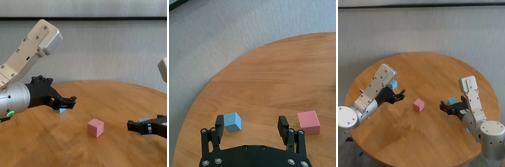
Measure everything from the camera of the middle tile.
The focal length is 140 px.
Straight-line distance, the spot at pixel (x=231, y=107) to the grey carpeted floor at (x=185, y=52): 23 centimeters.
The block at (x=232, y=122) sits 29 centimeters from the camera.
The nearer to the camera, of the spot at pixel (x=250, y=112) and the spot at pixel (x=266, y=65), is the spot at pixel (x=250, y=112).
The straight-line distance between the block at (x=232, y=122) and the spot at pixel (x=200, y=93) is 22 centimeters.
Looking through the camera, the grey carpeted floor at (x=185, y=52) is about 41 centimeters away.
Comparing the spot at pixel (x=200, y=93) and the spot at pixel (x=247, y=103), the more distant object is the spot at pixel (x=200, y=93).
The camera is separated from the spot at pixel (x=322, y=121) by 26 centimeters.
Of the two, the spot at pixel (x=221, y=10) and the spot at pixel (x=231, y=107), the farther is the spot at pixel (x=221, y=10).
